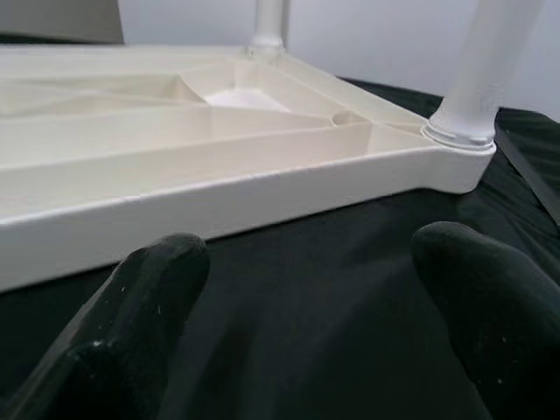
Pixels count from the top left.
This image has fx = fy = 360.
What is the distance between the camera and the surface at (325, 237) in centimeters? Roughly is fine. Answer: 20
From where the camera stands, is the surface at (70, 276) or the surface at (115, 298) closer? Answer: surface at (115, 298)
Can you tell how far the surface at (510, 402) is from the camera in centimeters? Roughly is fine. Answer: 6
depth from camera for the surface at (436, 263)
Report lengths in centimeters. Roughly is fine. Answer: 9
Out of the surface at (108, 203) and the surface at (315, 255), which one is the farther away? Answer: surface at (315, 255)
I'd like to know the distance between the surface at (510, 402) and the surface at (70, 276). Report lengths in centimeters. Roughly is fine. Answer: 16
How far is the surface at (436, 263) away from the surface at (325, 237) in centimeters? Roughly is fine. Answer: 11
